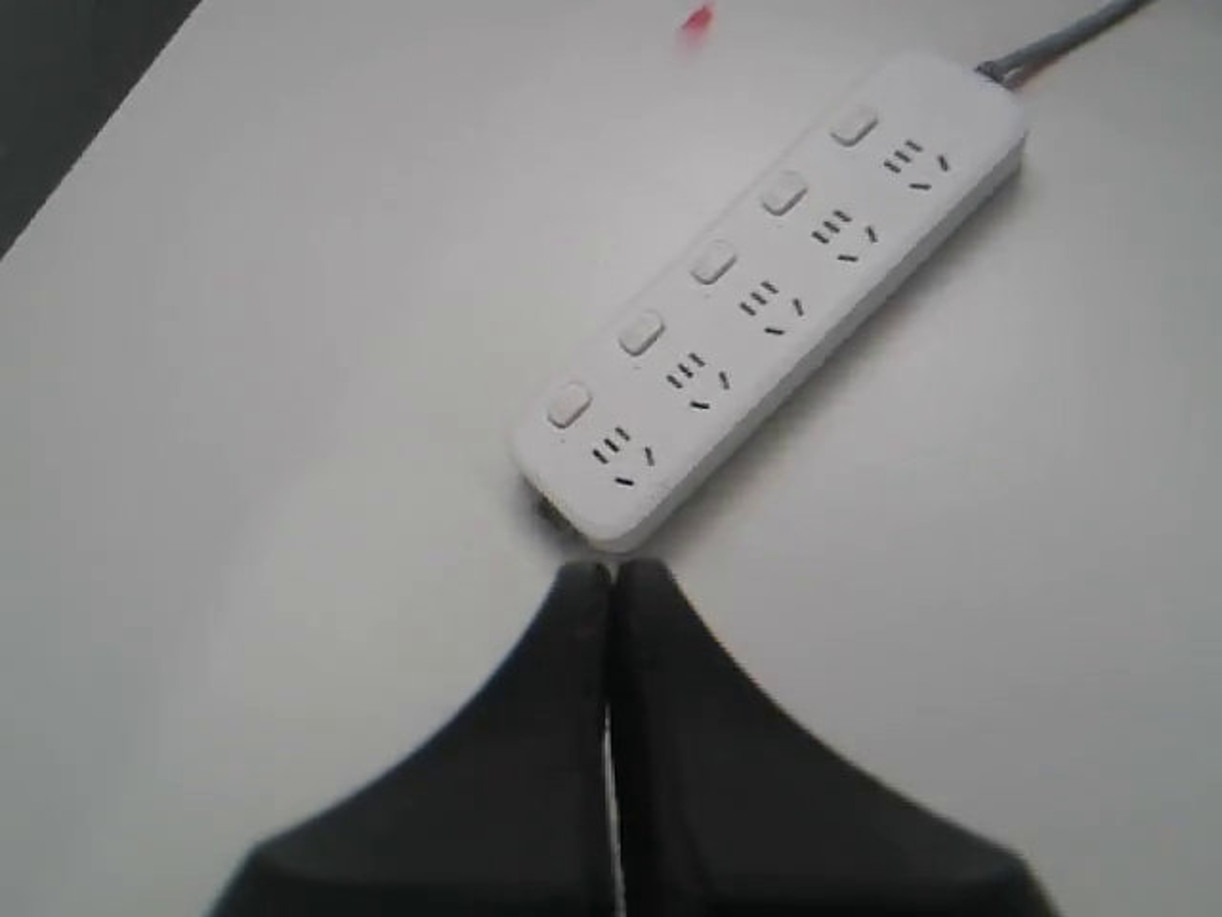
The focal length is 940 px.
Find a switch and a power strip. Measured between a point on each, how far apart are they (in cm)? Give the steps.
Switch: pixel (569, 402), depth ~ 35.7 cm
Power strip: pixel (652, 405), depth ~ 35.2 cm
Difference in the image plane ~ 3.1 cm
Depth difference = 35.7 - 35.2 = 0.5 cm
Total distance = sqrt(difference in the image plane**2 + depth difference**2) = sqrt(3.1**2 + 0.5**2) = 3.1 cm
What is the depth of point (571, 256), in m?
0.435
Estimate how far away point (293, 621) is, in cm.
40.2
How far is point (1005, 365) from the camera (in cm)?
36.9
